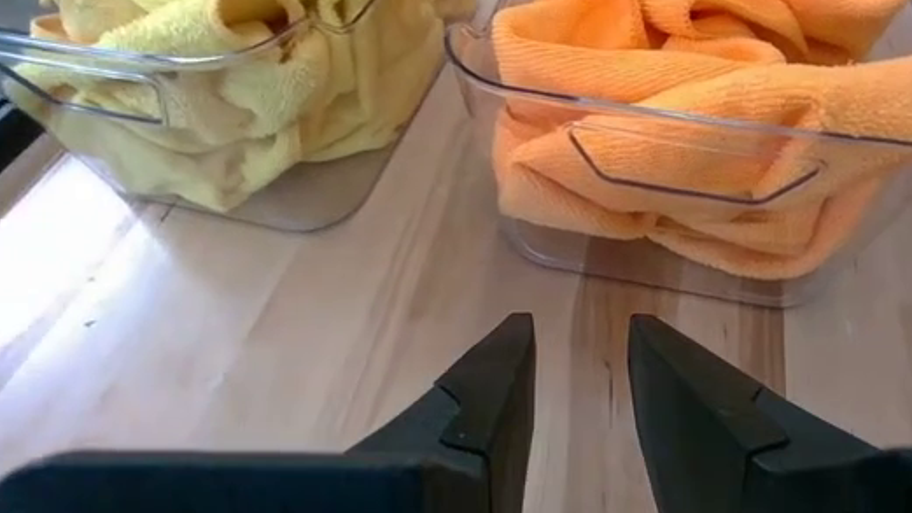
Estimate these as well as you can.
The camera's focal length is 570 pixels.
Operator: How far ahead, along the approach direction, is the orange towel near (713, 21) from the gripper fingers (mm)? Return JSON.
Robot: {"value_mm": 139}
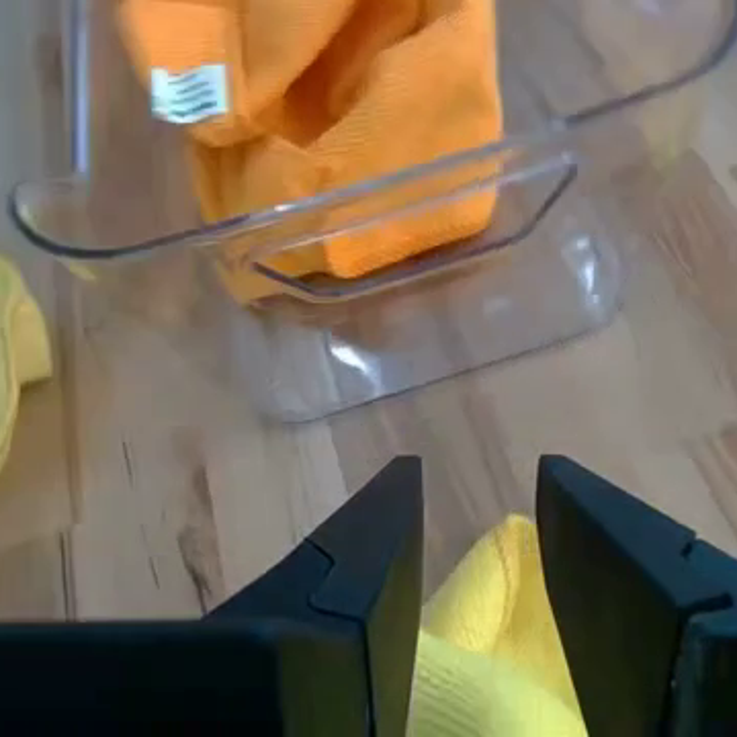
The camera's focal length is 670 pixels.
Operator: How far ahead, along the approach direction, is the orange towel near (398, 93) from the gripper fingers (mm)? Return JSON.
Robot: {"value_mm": 138}
